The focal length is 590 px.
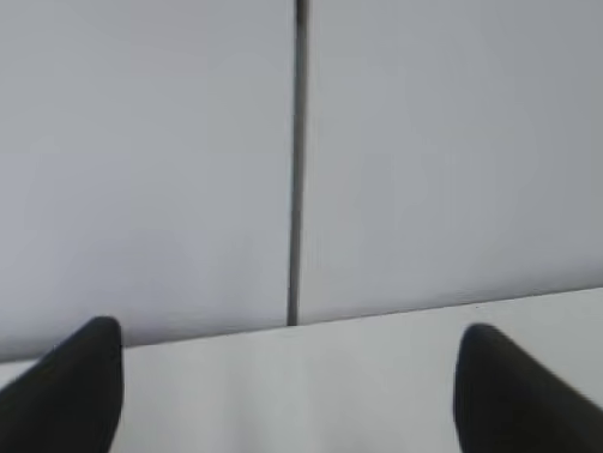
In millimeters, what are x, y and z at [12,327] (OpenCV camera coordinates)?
(-191, 67, 392)

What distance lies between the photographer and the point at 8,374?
0.411m

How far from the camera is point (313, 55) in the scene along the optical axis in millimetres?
302

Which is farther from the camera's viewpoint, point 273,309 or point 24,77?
point 273,309

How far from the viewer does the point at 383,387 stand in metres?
0.418

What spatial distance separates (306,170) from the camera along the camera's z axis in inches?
13.81

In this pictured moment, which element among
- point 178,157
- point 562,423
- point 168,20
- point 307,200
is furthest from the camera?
point 307,200

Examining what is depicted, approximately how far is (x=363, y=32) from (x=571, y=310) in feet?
0.998

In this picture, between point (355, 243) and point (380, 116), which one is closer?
point (380, 116)

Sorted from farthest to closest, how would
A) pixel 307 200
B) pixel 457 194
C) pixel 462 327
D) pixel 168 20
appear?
pixel 462 327 > pixel 457 194 > pixel 307 200 > pixel 168 20

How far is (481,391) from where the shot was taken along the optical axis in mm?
109

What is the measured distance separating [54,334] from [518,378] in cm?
36.4

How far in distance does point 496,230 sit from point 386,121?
14.9 cm

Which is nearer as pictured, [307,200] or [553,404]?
[553,404]

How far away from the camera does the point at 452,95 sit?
1.129 ft

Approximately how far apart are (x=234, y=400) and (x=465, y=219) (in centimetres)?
20.3

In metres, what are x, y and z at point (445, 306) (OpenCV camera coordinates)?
(0.117, 0.064, 0.490)

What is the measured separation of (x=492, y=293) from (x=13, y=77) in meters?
0.386

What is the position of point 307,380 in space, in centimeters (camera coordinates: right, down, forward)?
(0.4, 10.7, 41.9)

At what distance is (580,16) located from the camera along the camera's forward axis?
33.3 cm

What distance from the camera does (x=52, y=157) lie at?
309 mm

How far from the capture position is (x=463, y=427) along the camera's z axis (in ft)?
0.386

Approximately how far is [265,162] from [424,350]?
19.9 centimetres
